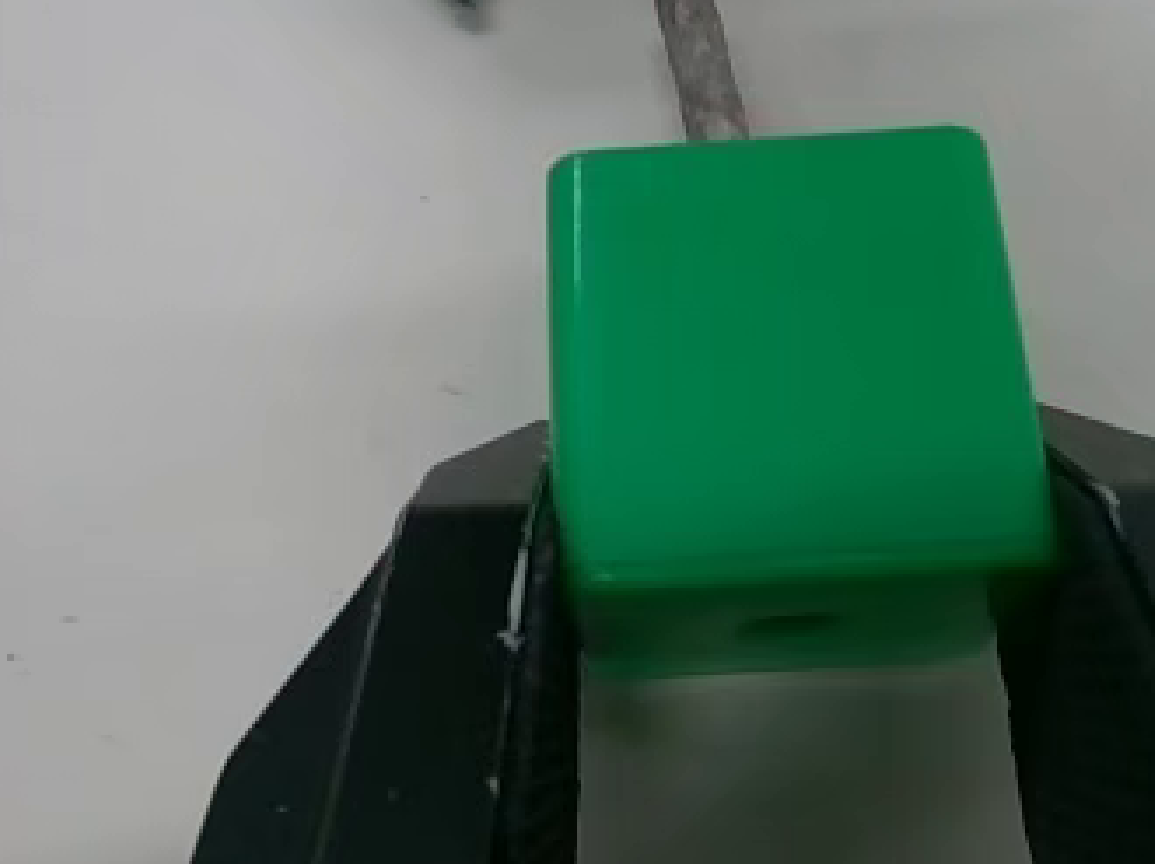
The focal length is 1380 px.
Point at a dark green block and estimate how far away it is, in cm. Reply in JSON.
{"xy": [796, 369], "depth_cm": 7.8}
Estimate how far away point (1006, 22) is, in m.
0.120
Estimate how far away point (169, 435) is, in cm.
10.8
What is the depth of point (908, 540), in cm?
7.4
